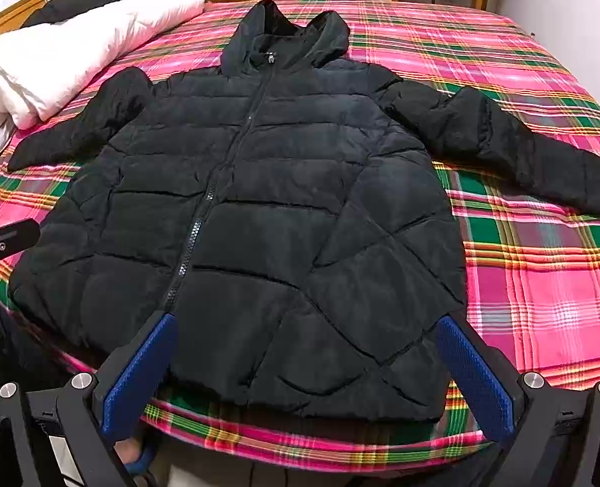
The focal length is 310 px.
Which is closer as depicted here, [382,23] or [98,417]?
[98,417]

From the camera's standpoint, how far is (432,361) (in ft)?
0.66

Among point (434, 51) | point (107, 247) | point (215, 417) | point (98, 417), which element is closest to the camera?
point (98, 417)

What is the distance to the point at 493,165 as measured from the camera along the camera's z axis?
0.32 meters

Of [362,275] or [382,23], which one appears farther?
[382,23]

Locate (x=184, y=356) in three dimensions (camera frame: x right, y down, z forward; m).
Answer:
(-0.088, 0.088, 0.213)

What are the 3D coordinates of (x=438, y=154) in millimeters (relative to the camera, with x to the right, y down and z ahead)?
(179, -114, 355)

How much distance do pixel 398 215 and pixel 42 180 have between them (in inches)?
23.32

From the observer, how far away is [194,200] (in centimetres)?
30.3

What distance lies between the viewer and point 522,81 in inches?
18.56

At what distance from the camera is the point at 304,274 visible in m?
0.25

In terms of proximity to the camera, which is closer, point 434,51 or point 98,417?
point 98,417

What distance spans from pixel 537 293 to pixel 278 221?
0.28 metres

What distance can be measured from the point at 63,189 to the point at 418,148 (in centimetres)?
53.9

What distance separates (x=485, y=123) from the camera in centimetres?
32.8

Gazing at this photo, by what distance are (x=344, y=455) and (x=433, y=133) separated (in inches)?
14.44

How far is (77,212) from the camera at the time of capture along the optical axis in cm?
29.5

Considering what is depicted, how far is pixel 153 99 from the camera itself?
0.42 meters

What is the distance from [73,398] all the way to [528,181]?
0.46m

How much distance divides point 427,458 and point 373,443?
4.9 centimetres

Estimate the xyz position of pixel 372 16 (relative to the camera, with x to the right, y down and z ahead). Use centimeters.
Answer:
(24.0, -74.6, 78.3)

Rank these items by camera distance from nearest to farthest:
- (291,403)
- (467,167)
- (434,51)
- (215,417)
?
1. (291,403)
2. (215,417)
3. (467,167)
4. (434,51)

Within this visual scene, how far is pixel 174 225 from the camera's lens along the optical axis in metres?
0.28
